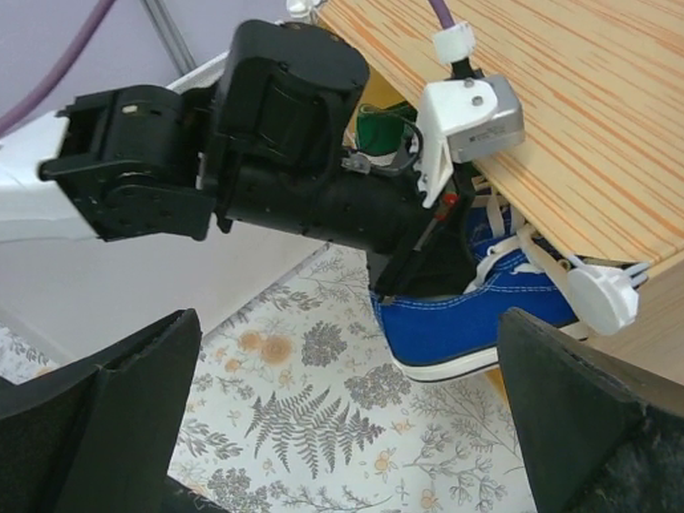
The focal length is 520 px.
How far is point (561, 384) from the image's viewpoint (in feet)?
0.336

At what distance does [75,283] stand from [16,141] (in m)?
0.179

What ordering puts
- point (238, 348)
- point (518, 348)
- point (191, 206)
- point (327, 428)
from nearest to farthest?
point (518, 348) → point (191, 206) → point (327, 428) → point (238, 348)

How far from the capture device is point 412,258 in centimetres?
33.5

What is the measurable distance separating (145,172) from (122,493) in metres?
0.203

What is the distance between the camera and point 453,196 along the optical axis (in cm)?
30.2

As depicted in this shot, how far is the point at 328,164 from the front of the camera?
285mm

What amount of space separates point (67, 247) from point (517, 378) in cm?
39.1

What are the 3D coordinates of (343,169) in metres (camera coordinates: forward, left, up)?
(0.309, -0.001, 0.052)

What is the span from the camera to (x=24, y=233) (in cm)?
29.0

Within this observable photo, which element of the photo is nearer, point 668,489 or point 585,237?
point 668,489

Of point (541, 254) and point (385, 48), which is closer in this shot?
point (541, 254)

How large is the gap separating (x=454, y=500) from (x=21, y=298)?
16.61 inches

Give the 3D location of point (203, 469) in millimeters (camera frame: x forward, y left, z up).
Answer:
(572, 152, -235)

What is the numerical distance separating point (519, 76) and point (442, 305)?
170 millimetres

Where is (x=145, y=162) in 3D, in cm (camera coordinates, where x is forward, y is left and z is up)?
(26.7, 10.1, 4.8)

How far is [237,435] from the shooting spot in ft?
1.932

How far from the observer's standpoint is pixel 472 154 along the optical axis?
286 mm

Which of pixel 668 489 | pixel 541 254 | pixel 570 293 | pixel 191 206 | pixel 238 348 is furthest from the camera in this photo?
pixel 238 348

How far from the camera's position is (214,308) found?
1.968 ft

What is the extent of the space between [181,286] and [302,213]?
10.54 inches

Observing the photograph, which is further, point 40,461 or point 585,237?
point 585,237

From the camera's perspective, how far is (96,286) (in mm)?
450
